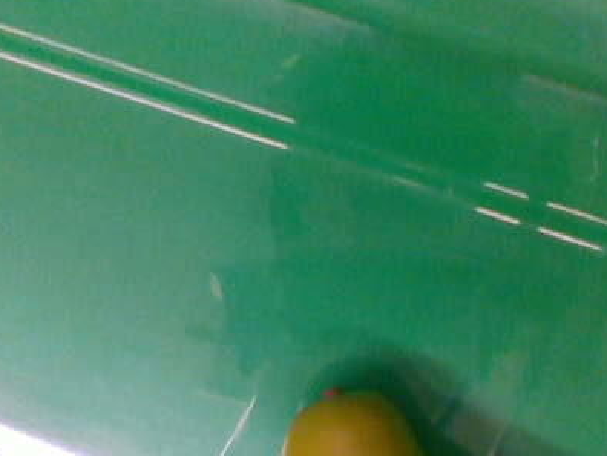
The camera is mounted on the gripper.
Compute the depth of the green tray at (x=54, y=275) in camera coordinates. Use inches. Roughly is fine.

~10 in.

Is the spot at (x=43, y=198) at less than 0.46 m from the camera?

Yes.

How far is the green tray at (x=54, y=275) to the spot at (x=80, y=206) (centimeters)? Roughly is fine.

~2 cm.

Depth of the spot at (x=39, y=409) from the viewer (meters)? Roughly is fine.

~0.25 m.

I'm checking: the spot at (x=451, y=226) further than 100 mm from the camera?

Yes.

